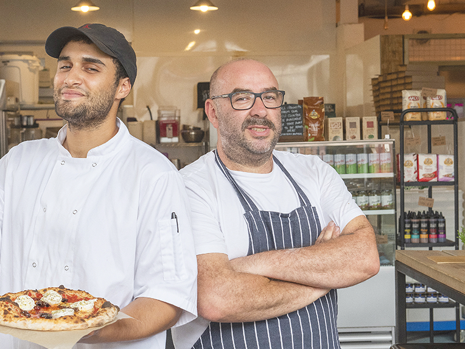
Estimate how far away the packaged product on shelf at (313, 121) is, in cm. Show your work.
Edges: (313, 96), (314, 140)
Physical size ≈ 29.9 cm
Apparent size = √((314 - 313)² + (140 - 96)²) = 44 px
Focal length ≈ 560 px
Depth = focal length · physical size / apparent size = 560 · 29.9 / 44 = 380.5 cm
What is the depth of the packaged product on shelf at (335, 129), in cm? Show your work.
Edges: (334, 117), (335, 140)
Physical size ≈ 16.6 cm
Apparent size = √((335 - 334)² + (140 - 117)²) = 23 px
Depth = focal length · physical size / apparent size = 560 · 16.6 / 23 = 404.2 cm
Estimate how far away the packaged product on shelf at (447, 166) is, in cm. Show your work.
Edges: (445, 154), (445, 181)
Physical size ≈ 19.2 cm
Apparent size = 181 - 154 = 27 px
Depth = focal length · physical size / apparent size = 560 · 19.2 / 27 = 398.2 cm
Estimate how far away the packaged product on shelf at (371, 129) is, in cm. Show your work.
Edges: (370, 116), (370, 139)
Physical size ≈ 17.0 cm
Apparent size = 139 - 116 = 23 px
Depth = focal length · physical size / apparent size = 560 · 17.0 / 23 = 413.9 cm
